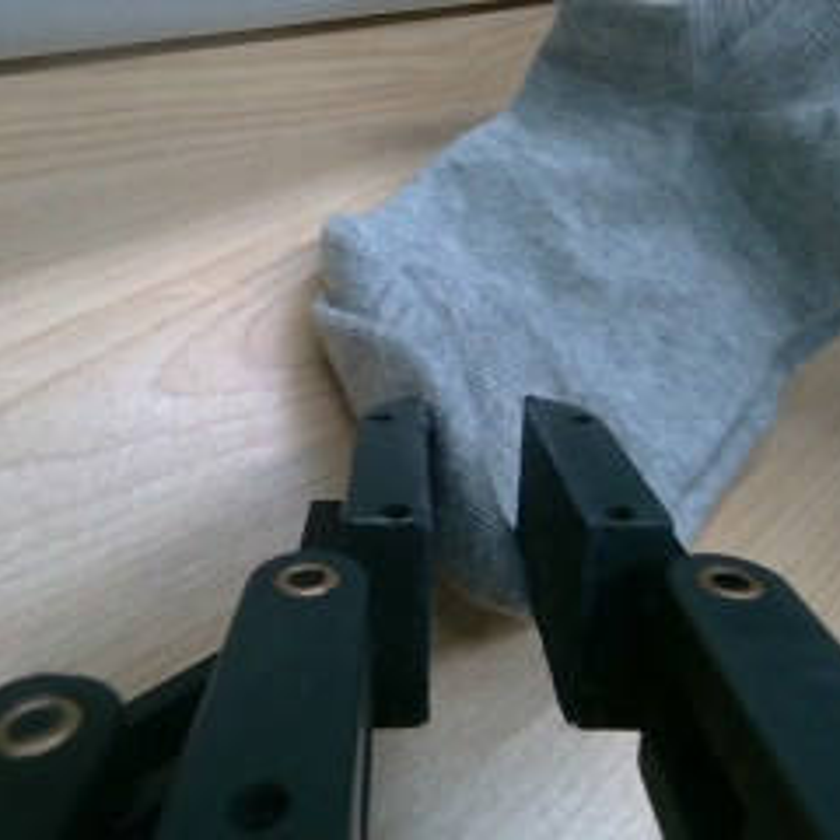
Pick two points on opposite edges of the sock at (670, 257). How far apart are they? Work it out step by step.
True size ≈ 8.1 cm
Endpoints: (519, 99), (785, 378)
Size in pixels = sqrt((785 - 519)^2 + (378 - 99)^2) = 385 px
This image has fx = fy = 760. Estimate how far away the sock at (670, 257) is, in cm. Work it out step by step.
Distance = focal length * true size / size in pixels = 760 * 8.1 / 385 = 16.0 cm
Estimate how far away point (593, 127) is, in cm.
15.3
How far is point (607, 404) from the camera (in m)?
0.129
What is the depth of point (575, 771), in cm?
10.7
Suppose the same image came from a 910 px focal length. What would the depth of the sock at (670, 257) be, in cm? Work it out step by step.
Distance = focal length * true size / size in pixels = 910 * 8.1 / 385 = 19.1 cm
